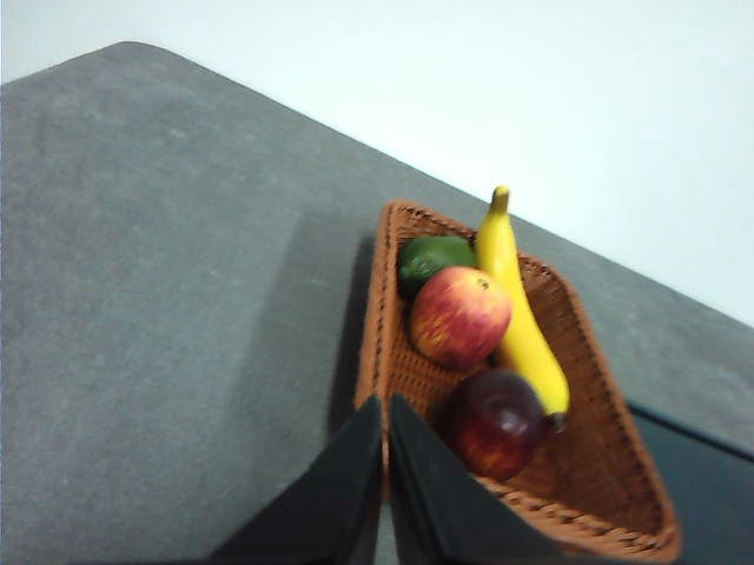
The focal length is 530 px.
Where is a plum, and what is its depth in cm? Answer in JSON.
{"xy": [495, 421], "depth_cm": 29.8}
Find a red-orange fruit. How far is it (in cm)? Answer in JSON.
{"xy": [458, 316], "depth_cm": 36.2}
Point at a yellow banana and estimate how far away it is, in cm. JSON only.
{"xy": [518, 319], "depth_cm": 42.0}
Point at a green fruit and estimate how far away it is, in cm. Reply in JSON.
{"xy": [432, 260], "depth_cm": 42.1}
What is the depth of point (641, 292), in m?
0.770
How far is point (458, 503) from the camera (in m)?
0.078
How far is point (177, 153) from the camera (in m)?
0.486
